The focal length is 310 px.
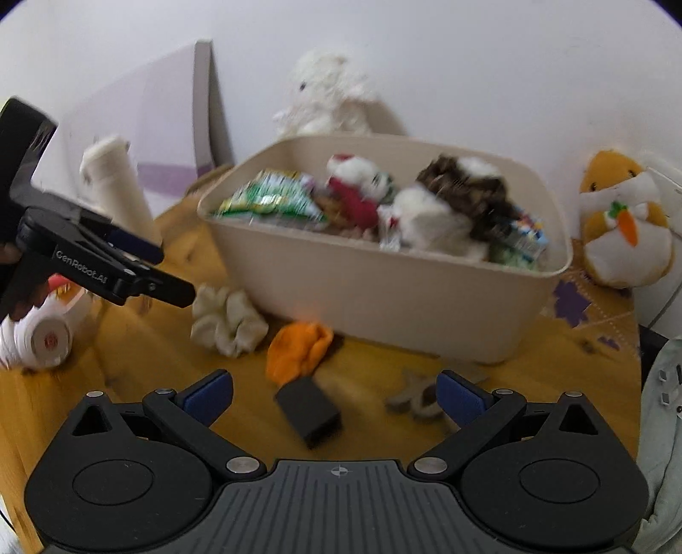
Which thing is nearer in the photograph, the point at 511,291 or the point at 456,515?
the point at 456,515

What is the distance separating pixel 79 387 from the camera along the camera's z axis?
0.846 feet

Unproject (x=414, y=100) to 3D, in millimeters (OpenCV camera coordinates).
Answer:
(113, -297, 401)

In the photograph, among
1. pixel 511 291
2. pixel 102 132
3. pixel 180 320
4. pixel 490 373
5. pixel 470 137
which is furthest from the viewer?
pixel 102 132

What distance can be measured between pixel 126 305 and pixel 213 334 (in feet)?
0.58

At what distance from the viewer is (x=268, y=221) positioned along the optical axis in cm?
25.2

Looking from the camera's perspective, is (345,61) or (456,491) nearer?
(456,491)

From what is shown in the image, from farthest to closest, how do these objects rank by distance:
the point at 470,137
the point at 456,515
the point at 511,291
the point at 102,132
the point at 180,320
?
the point at 102,132, the point at 470,137, the point at 180,320, the point at 511,291, the point at 456,515

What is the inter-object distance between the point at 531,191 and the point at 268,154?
0.29 meters

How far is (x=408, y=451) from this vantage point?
21.3 cm

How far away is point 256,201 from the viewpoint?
0.830 ft

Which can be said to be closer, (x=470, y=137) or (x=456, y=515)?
(x=456, y=515)

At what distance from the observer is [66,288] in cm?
37.1

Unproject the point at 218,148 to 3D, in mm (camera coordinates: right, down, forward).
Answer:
(-305, -378, 696)

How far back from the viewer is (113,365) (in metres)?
0.28

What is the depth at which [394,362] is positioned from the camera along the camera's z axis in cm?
26.7

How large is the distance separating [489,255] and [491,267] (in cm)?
8.9

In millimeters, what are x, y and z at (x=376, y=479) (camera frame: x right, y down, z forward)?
(7, 34, 53)

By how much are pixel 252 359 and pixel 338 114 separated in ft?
1.12

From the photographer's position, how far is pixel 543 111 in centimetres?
30.6

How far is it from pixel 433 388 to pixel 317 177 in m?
0.29

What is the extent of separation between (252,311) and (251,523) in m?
0.25

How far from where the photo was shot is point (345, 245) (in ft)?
0.63
